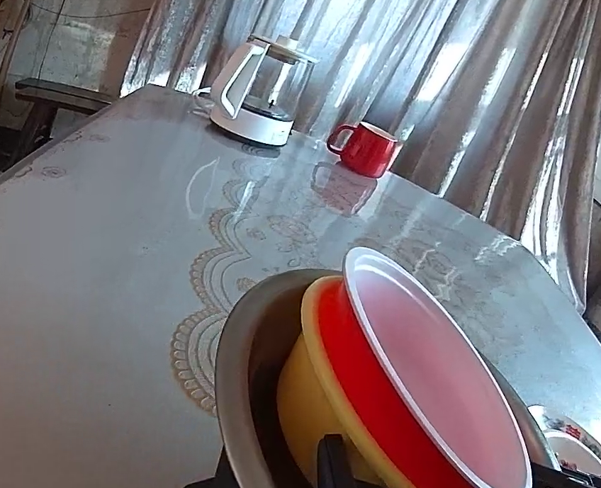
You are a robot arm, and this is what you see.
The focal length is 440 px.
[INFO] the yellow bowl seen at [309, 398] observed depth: 12.0 cm.
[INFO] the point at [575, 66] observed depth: 159.7 cm.
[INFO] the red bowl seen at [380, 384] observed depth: 11.5 cm.
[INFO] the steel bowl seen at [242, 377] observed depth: 11.7 cm.
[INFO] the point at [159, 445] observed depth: 19.0 cm.
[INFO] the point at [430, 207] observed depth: 83.9 cm.
